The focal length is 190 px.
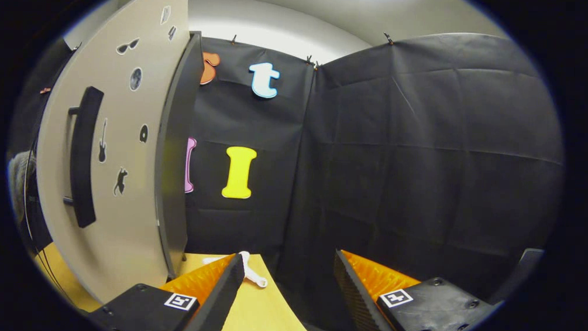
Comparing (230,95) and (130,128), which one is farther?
(230,95)

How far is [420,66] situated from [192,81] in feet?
2.880

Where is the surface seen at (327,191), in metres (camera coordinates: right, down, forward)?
(0.157, 0.137, 0.845)

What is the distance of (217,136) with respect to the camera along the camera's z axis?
800mm

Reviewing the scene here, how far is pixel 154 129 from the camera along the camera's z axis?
0.309 m

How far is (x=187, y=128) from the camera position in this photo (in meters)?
0.547

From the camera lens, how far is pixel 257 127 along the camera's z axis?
888 mm

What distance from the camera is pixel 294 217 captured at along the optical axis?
980mm

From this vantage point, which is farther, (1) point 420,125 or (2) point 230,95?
(2) point 230,95

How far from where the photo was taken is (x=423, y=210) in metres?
0.522

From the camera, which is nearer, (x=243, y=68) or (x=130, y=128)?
(x=130, y=128)

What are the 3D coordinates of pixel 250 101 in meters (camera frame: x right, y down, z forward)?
(-0.215, -0.362, 0.867)

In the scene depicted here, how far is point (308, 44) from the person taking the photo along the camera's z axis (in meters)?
1.048

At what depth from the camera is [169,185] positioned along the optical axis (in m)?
0.407

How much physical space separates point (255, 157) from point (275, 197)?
0.835 feet

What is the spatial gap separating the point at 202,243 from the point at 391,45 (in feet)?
4.724

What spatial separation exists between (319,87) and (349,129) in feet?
1.243

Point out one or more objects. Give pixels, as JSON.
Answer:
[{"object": "door", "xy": [114, 148]}]
